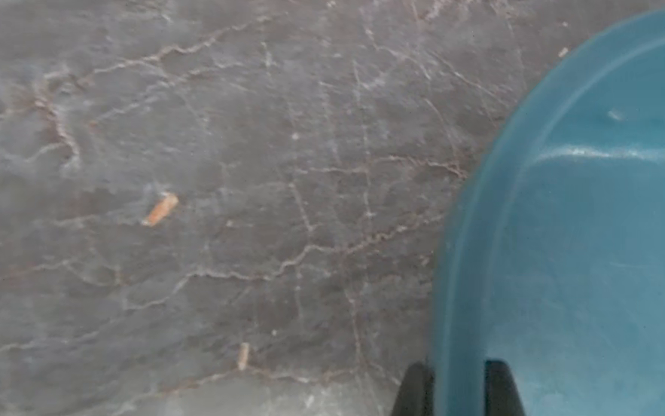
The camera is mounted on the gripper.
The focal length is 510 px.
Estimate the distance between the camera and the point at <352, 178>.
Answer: Roughly 14.2 cm from the viewpoint.
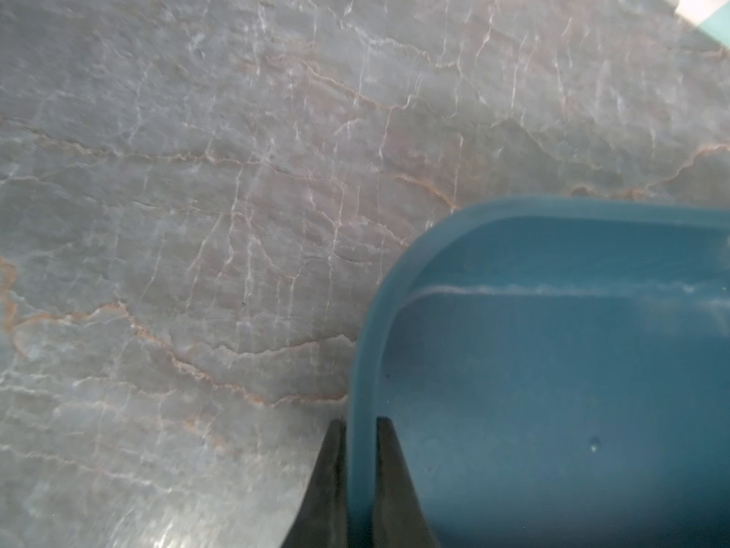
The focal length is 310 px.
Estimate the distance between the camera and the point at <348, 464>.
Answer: Roughly 7.3 cm from the viewpoint.
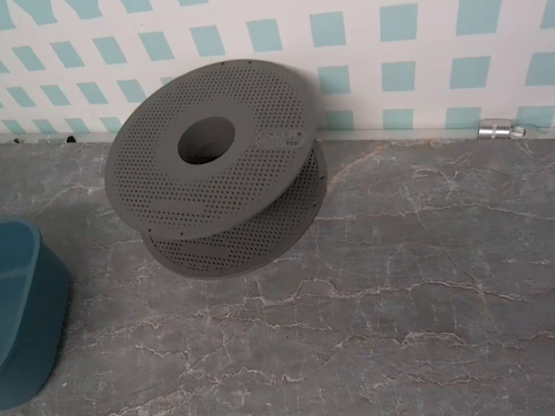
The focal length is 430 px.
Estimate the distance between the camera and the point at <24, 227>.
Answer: Roughly 38.6 cm from the viewpoint.
